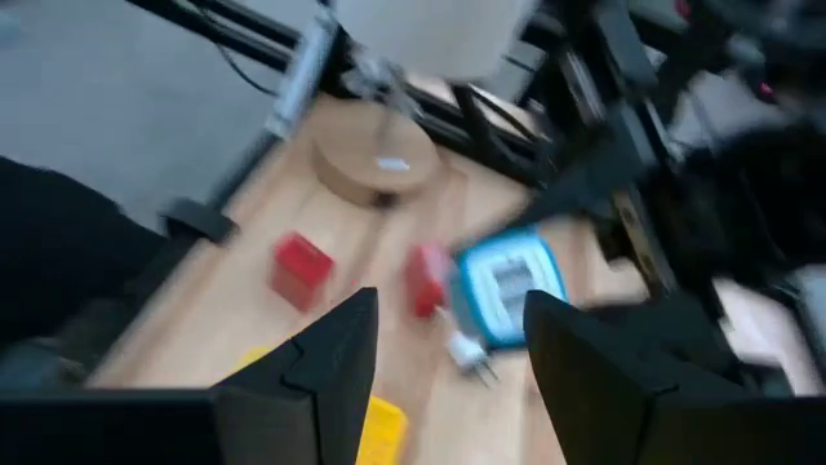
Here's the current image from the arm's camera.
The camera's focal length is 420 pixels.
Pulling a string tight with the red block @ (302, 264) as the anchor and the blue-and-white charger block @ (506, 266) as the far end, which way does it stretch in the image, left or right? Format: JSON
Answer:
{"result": "right"}
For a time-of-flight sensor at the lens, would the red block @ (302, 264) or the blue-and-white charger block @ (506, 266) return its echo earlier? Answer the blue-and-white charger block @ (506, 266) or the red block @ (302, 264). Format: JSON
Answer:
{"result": "the blue-and-white charger block"}
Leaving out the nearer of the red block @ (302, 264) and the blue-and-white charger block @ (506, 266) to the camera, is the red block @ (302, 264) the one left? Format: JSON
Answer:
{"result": "yes"}
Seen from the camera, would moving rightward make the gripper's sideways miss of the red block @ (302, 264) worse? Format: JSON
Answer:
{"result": "yes"}
